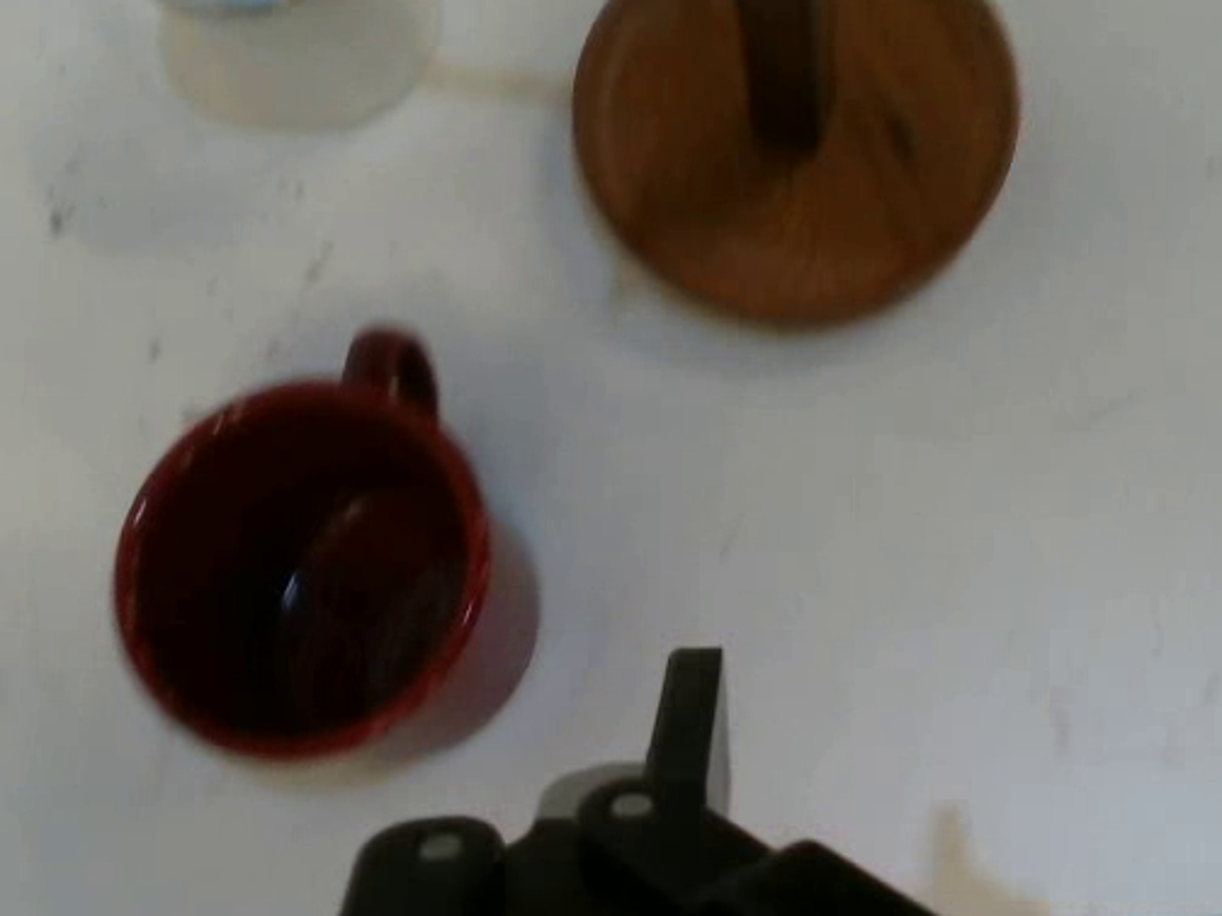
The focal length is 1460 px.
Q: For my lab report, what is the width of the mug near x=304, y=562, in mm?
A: 97 mm.
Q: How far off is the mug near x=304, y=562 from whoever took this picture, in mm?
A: 479 mm.
